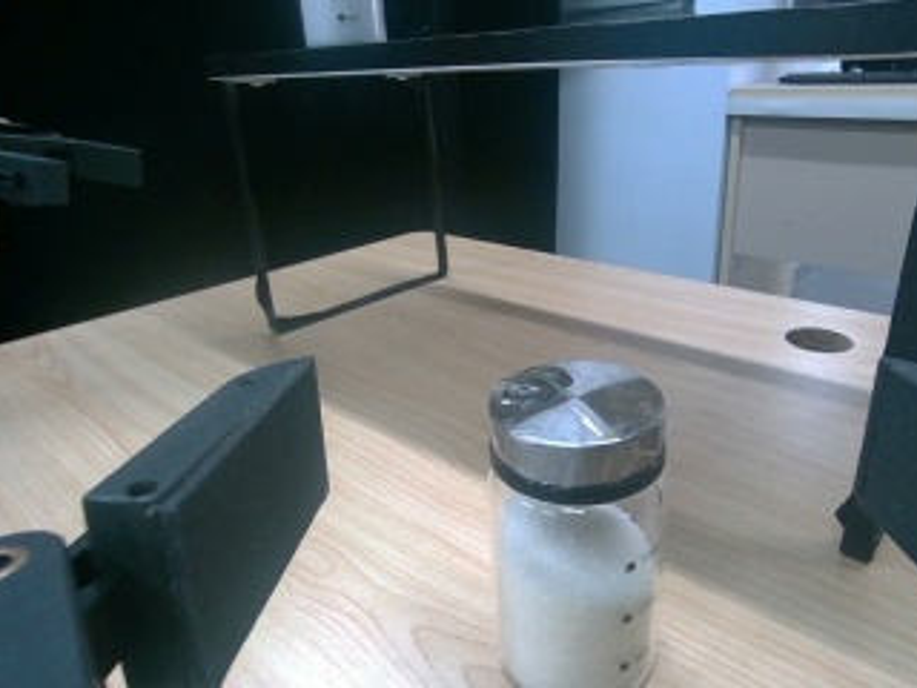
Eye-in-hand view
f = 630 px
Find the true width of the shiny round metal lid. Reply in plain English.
Looks like 6.0 cm.

